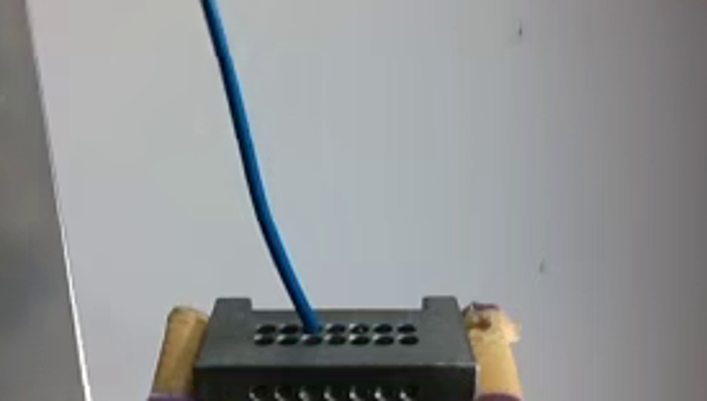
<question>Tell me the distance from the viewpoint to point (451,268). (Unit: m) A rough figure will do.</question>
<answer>approximately 1.20 meters</answer>
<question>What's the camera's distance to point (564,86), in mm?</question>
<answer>approximately 1330 millimeters</answer>
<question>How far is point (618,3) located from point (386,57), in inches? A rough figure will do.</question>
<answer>approximately 20 inches</answer>
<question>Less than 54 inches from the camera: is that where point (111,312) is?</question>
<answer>yes</answer>
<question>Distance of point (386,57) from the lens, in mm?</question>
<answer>approximately 1142 millimeters</answer>
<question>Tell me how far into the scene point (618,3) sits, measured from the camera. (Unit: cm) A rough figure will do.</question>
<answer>approximately 140 centimeters</answer>
